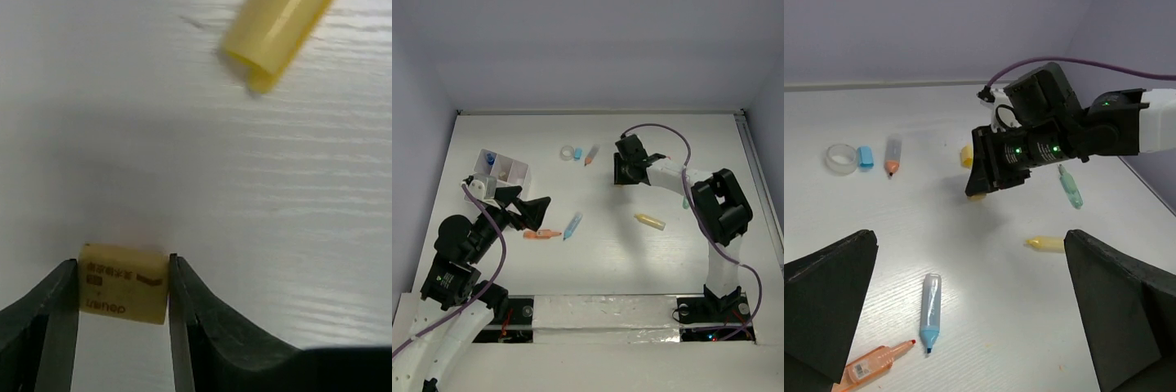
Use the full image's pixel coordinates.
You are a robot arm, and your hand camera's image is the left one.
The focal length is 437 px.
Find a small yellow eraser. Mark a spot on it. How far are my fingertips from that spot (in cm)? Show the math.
Where the fingertips would meet: at (124, 268), depth ≈ 14.9 cm
Small yellow eraser: at (125, 285), depth ≈ 14.3 cm
Forward = object depth - fingertip depth = 14.3 - 14.9 = -0.6 cm
Right of the fingertips ≈ 0.0 cm
Down from the fingertips ≈ 0.5 cm
Distance = sqrt(forward^2 + right^2 + down^2) = sqrt((-0.6)^2 + 0.0^2 + 0.5^2) = 0.8 cm
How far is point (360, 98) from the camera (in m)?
0.142
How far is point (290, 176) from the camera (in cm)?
15.1
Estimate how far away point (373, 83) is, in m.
0.140
